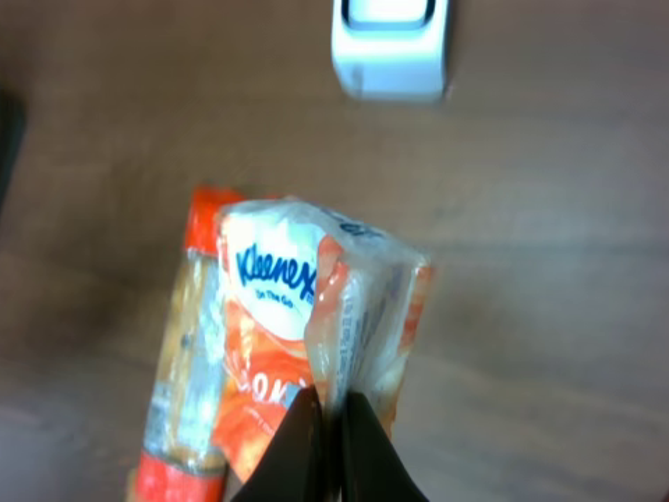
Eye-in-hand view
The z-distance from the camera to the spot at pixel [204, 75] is 461 mm.
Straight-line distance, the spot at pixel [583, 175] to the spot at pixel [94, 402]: 498 mm.
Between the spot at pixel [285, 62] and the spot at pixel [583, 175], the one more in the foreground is the spot at pixel [583, 175].
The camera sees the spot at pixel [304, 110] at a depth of 417 mm.
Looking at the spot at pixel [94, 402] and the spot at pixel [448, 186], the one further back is the spot at pixel [94, 402].
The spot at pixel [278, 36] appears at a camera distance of 436 mm.
